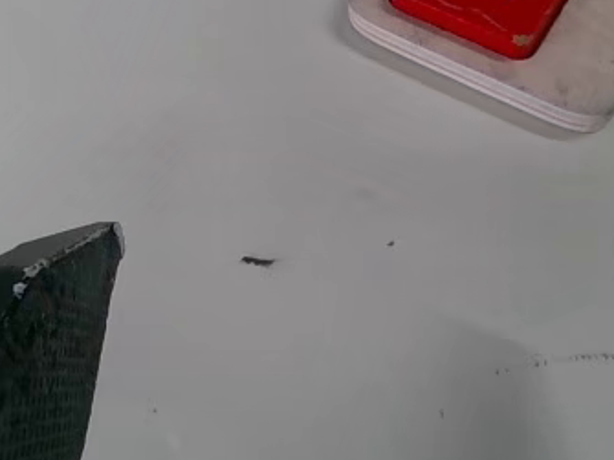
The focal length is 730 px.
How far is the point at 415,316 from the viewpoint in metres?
0.127

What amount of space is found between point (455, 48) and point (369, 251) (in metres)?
0.043

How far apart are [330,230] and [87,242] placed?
56mm

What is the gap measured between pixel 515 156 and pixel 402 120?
0.023 metres

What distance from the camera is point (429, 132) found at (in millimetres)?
141

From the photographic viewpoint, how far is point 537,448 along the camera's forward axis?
0.116 metres

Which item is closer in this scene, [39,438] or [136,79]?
[39,438]

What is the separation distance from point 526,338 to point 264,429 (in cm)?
4.6

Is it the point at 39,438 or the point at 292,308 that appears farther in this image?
the point at 292,308

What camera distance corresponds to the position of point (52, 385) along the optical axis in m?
0.077

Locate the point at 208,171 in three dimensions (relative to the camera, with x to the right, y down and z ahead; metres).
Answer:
(-0.019, -0.011, 0.139)

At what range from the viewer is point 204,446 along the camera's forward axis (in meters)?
0.120

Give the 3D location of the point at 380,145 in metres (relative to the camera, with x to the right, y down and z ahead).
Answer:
(0.014, -0.016, 0.140)

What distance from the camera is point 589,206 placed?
0.131 metres

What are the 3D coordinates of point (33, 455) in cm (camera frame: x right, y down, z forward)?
(-2.7, 2.2, 7.2)

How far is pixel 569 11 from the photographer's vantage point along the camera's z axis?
140mm

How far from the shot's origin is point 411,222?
0.440ft

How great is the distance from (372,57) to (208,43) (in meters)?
0.034

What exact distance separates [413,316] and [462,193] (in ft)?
0.084

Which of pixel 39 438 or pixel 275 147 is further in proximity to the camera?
pixel 275 147

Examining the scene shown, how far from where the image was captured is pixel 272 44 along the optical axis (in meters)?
0.149
